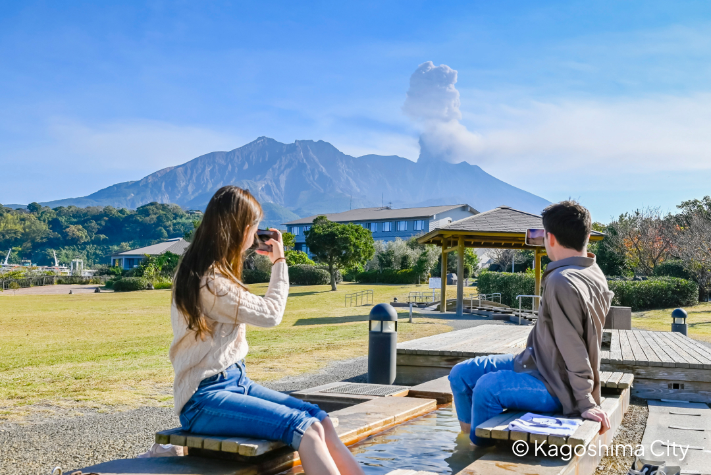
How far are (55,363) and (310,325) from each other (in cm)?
886

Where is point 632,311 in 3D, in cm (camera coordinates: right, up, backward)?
(1051, -282, -2225)

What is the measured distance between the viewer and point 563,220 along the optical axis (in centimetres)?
323

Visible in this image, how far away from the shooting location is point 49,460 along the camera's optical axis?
154 inches

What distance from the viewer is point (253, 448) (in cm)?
242

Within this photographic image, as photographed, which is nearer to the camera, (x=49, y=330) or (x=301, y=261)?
(x=49, y=330)

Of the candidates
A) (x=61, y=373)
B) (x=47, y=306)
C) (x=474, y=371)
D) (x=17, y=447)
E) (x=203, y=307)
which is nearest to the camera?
(x=203, y=307)

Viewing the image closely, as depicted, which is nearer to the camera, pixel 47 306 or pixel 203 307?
pixel 203 307

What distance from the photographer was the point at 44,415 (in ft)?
18.1

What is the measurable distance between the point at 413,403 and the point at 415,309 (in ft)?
60.3

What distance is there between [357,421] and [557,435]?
4.84 ft

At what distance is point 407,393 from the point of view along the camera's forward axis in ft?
16.9

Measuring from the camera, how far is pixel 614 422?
14.1ft

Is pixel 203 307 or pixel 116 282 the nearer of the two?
pixel 203 307

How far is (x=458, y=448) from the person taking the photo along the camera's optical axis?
3783mm

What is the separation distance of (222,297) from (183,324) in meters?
0.22

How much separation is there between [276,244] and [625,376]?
3.64 meters

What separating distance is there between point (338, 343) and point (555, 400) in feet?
30.2

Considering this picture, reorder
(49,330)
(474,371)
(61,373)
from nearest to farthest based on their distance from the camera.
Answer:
1. (474,371)
2. (61,373)
3. (49,330)

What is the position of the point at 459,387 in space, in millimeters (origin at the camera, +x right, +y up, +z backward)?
(643, -926, -3643)

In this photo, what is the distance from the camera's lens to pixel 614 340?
313 inches

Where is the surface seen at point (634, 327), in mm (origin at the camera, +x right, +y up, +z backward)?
(7824, -2525, -16453)

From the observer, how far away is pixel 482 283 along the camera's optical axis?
2814cm
